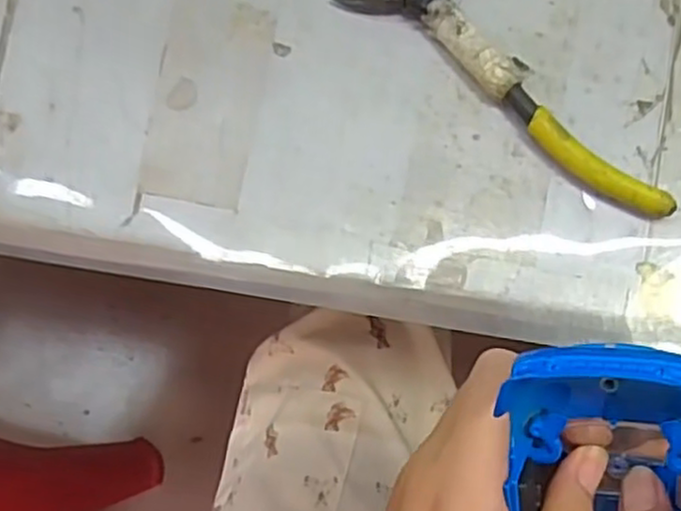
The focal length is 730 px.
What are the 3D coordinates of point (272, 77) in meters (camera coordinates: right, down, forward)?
(-0.023, -0.065, 0.300)

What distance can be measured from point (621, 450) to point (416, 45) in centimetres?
17.0

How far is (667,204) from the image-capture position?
0.25 metres

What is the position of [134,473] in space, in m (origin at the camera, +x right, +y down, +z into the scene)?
(-0.270, 0.296, 1.000)

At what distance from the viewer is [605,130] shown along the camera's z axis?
0.885 feet

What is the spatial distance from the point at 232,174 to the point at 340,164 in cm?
4.1

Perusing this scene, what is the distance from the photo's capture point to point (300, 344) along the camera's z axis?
484mm

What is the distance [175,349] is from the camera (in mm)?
1093

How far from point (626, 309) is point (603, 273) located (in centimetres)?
1.6

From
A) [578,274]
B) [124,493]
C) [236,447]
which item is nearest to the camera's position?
[578,274]

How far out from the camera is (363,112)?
0.29 m

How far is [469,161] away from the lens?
0.28m

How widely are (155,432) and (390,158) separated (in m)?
0.88

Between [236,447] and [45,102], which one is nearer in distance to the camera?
[45,102]

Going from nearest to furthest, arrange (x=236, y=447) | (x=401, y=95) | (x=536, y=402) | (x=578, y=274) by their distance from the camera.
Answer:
1. (x=536, y=402)
2. (x=578, y=274)
3. (x=401, y=95)
4. (x=236, y=447)

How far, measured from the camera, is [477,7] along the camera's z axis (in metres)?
0.29

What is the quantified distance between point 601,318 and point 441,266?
0.203 feet

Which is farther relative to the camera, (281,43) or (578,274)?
(281,43)

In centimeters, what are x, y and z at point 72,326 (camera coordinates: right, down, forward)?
(-37.1, 11.0, 111.2)

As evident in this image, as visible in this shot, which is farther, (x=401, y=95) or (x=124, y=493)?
(x=124, y=493)

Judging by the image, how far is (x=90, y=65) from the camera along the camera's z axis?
31.3 cm

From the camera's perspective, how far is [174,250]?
0.965 feet

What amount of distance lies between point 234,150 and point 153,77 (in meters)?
0.04
